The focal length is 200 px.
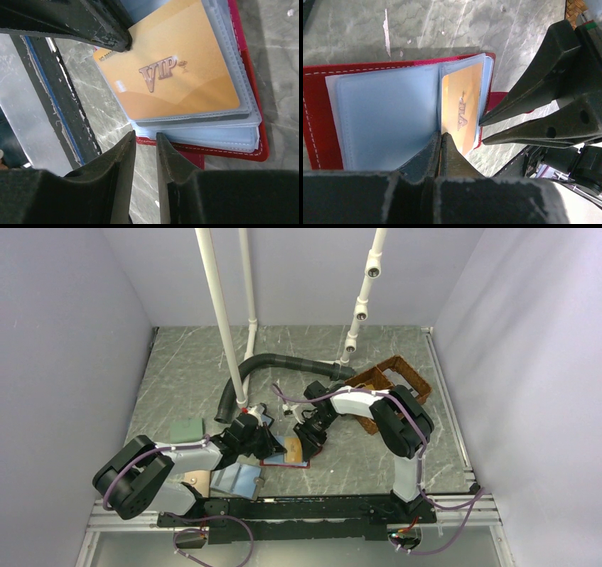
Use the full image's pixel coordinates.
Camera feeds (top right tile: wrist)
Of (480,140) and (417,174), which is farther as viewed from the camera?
(480,140)

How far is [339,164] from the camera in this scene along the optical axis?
111 mm

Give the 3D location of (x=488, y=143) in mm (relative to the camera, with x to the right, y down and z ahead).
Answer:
(35, 31, 196)

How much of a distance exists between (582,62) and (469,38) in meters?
0.083

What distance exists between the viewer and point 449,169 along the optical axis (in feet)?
0.266

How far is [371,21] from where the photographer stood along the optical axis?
10.4 cm

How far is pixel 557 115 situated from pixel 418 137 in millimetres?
93

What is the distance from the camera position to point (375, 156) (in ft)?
0.391

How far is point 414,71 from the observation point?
4.92 inches

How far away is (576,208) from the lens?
2.890ft

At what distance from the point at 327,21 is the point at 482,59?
0.112 m

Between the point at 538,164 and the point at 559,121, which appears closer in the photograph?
the point at 559,121

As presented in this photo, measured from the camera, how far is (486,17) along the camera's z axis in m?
0.170

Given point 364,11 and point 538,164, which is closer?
point 364,11

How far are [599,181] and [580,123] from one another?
329mm

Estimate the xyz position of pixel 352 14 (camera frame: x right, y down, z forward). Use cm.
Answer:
(-4.9, -4.7, 9.7)

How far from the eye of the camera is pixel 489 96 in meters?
0.206
